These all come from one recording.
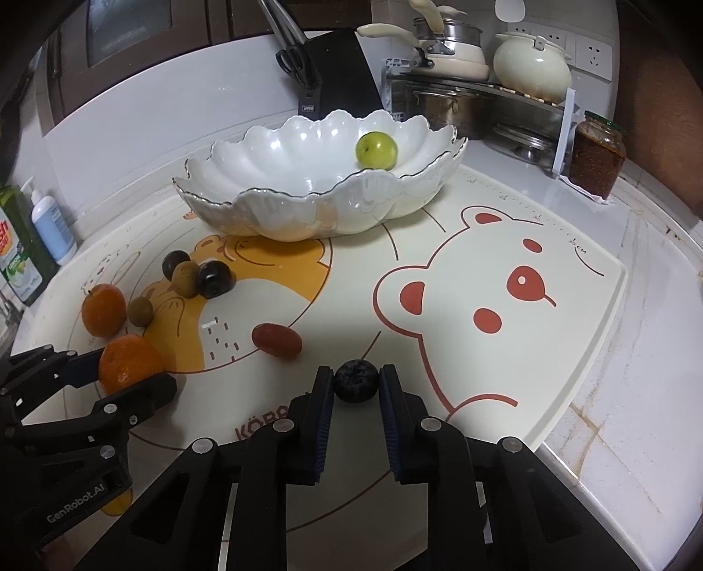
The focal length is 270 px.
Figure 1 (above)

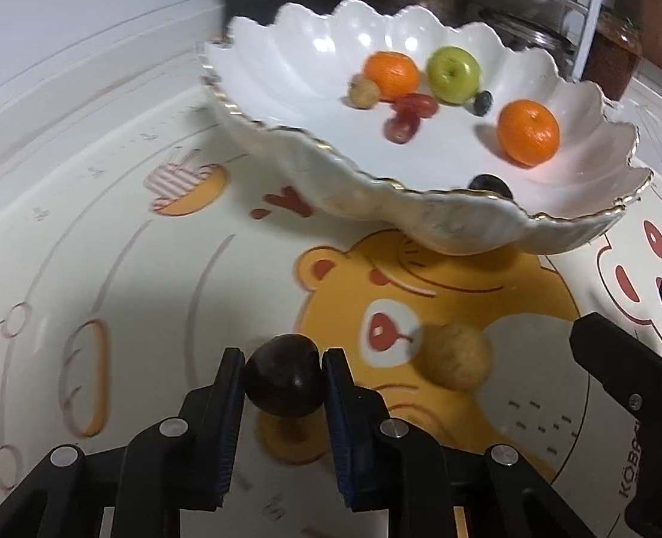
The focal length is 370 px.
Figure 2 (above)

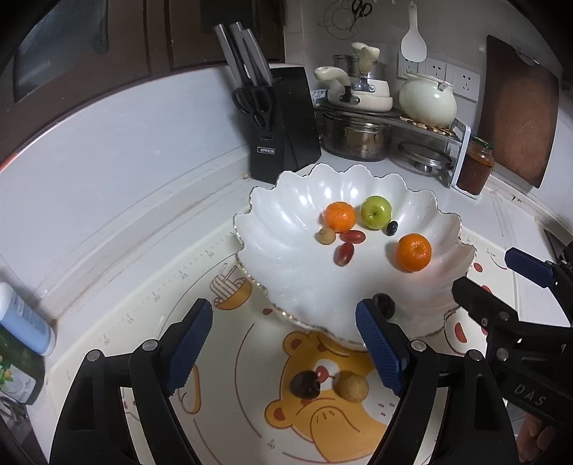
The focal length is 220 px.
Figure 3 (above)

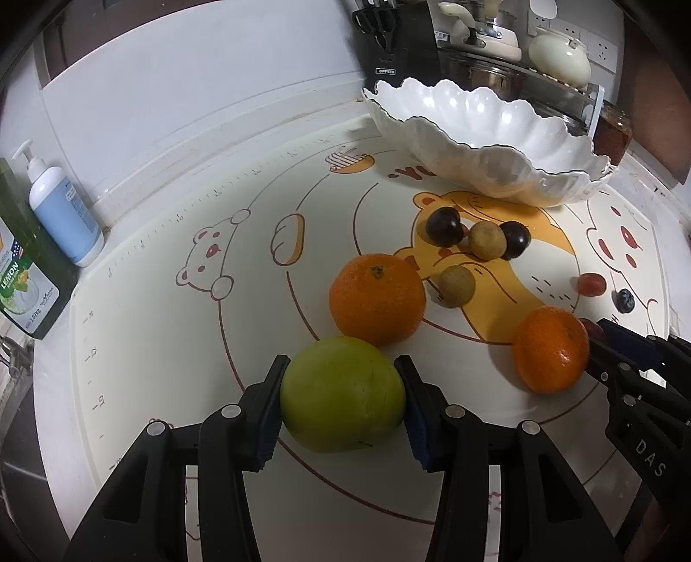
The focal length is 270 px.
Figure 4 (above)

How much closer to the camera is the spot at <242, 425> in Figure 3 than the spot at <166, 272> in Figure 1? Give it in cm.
4.1 cm
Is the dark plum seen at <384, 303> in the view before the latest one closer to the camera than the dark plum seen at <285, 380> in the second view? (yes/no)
no
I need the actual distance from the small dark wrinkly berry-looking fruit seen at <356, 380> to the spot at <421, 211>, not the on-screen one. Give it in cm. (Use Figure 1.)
18.6 cm
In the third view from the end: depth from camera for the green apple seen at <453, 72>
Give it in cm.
24.9 cm
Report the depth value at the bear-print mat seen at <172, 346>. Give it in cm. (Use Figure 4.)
14.6 cm
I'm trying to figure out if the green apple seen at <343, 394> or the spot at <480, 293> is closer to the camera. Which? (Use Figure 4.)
the green apple seen at <343, 394>
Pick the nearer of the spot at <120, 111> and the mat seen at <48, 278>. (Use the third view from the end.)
the mat seen at <48, 278>
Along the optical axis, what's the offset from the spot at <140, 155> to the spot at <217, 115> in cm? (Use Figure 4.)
4.5 cm
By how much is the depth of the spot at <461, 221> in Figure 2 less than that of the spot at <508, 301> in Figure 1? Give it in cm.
4.8 cm
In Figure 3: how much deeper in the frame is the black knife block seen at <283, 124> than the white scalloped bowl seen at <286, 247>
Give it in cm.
6.4 cm
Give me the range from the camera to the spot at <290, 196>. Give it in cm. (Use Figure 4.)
22.5 cm
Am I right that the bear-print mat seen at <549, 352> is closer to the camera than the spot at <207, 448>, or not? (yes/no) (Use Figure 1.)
no
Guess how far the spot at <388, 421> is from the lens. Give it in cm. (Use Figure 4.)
7.9 cm
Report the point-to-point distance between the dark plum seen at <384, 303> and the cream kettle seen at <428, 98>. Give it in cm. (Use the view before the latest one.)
48.2 cm
